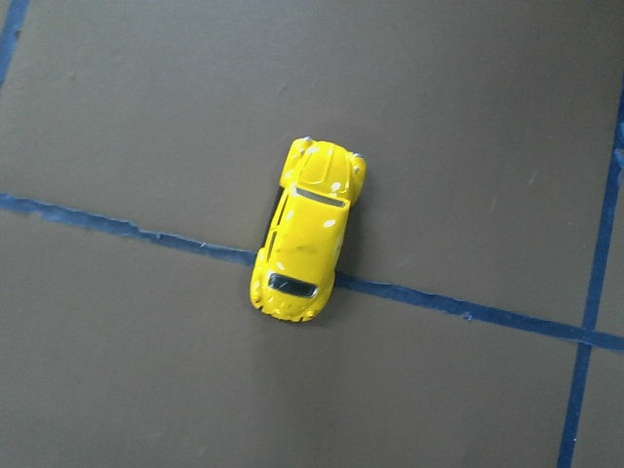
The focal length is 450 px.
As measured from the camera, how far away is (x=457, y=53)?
300 millimetres

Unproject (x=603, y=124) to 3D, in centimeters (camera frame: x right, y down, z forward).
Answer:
(19.9, -7.7, 31.0)

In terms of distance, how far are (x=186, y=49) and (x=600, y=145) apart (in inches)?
11.02

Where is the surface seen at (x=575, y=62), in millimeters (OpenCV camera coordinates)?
(181, -120, 311)

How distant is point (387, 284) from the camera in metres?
0.28

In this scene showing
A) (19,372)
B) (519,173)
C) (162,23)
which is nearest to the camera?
(19,372)

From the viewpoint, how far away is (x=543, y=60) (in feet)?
1.01

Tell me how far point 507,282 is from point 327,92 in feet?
0.55

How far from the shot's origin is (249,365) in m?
0.27

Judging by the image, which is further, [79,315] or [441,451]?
[441,451]

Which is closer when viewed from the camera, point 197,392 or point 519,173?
point 197,392

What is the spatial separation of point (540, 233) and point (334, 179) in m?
0.15

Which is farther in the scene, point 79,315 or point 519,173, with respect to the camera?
point 519,173

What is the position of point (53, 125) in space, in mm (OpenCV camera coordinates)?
(-152, -65, 265)

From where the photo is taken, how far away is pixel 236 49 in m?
0.28

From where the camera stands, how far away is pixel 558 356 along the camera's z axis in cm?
29.4

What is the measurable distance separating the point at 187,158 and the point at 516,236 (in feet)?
0.70

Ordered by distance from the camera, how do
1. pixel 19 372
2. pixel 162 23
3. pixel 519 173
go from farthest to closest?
1. pixel 519 173
2. pixel 162 23
3. pixel 19 372

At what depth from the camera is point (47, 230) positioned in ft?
0.85

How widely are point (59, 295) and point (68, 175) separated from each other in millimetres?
70

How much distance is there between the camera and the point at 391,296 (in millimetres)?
282

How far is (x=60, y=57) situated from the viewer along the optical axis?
0.27 metres

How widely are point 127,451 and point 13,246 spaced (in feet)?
0.44
